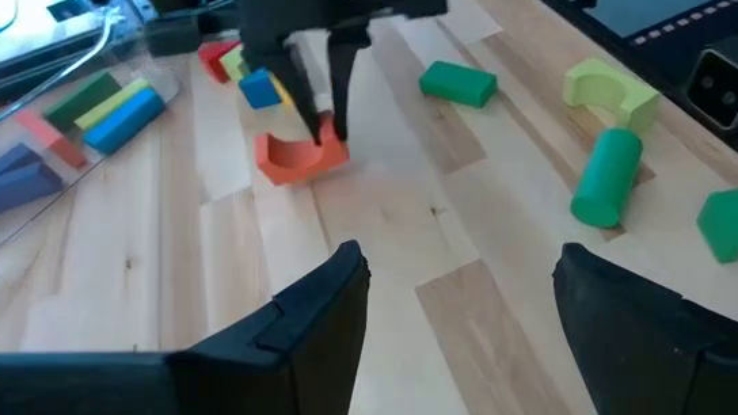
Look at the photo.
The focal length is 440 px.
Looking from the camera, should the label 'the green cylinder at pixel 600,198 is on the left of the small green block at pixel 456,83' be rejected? yes
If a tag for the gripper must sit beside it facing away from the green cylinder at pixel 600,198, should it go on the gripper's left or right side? left
